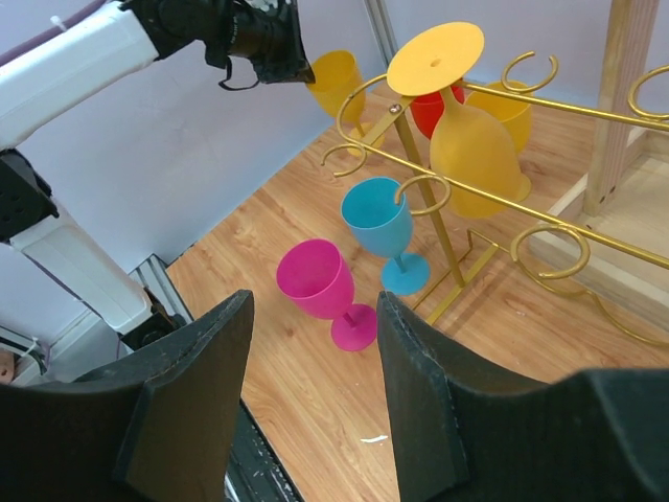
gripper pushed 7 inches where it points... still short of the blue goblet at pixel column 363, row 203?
Yes

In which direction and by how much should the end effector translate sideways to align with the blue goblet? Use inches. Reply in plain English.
Roughly 1.9 inches right for the blue goblet.

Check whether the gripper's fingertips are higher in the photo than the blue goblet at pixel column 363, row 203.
No.

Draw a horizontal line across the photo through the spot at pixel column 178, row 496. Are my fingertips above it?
Yes.

